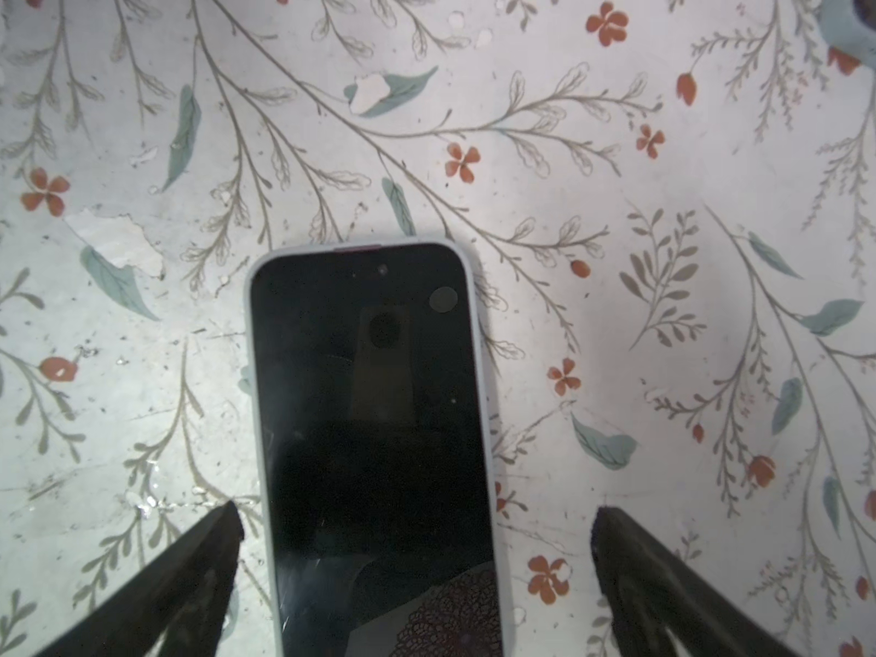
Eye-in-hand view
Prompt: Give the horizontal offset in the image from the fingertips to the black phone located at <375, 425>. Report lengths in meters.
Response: Left 0.013 m

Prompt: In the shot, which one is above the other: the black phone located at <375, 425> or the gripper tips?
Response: The black phone located at <375, 425>

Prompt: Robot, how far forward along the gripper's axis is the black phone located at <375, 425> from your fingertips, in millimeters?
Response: 33 mm

